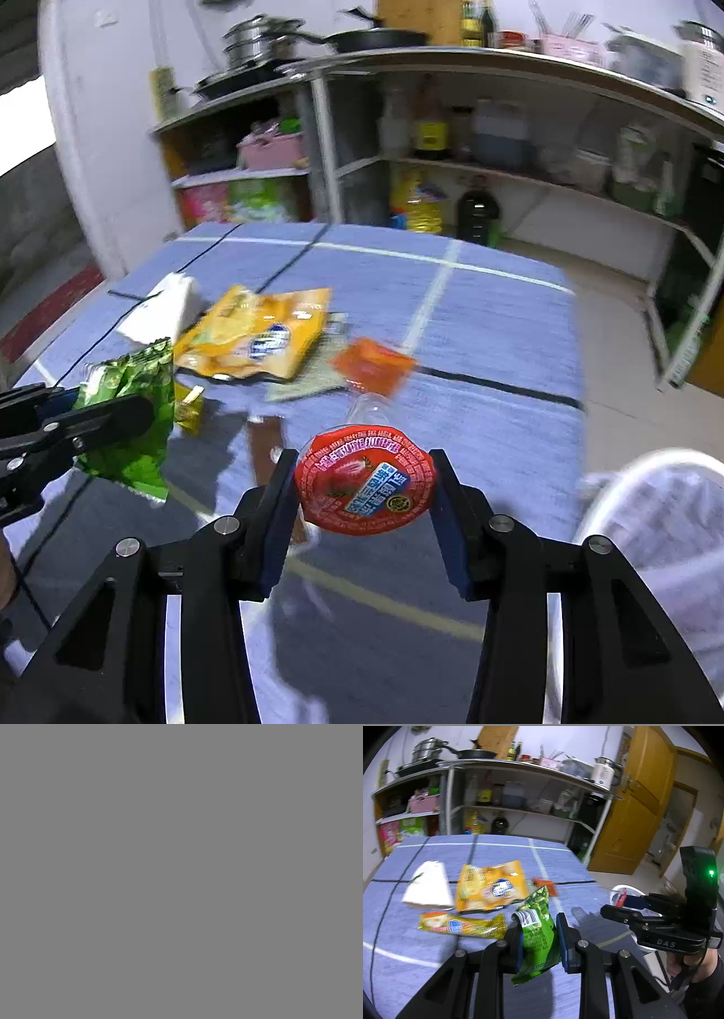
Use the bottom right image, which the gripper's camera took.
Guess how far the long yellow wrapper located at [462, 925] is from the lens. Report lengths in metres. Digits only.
0.149
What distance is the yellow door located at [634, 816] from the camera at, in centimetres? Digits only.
94.5
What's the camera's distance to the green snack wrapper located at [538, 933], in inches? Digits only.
3.8
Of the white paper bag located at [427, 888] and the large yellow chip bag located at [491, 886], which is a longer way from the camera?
large yellow chip bag
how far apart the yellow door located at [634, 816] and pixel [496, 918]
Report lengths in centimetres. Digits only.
133.8
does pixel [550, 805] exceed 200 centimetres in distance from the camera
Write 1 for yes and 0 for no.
0
